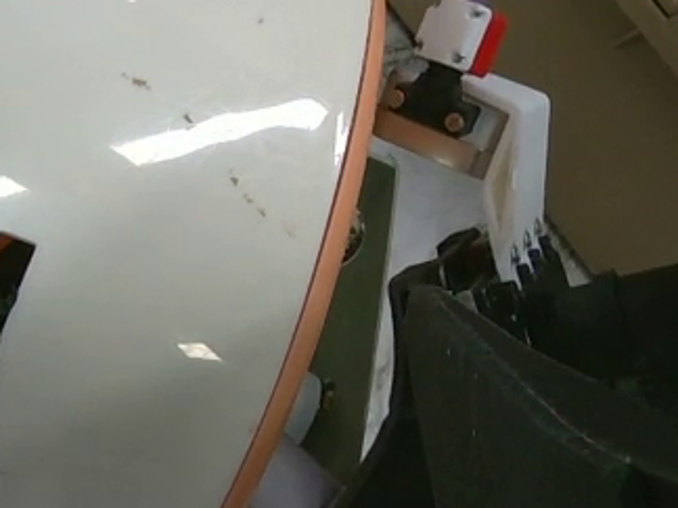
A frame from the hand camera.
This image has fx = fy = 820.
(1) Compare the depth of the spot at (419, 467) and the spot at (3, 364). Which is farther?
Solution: The spot at (419, 467)
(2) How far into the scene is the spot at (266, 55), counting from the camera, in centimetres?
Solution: Roughly 17 cm
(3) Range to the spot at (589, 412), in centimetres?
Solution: Roughly 9 cm
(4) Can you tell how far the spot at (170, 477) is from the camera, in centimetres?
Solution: Roughly 16 cm
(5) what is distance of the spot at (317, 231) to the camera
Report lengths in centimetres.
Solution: Roughly 17 cm
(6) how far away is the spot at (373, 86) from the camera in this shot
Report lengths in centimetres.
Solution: Roughly 19 cm
